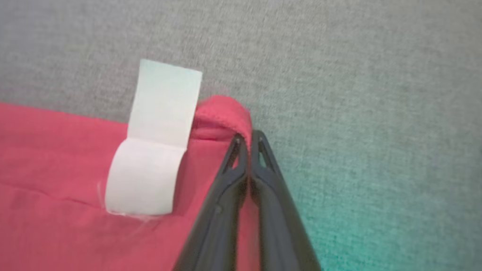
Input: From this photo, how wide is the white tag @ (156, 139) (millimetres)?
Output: roughly 26 mm
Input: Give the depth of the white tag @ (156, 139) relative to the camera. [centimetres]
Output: roughly 10 cm
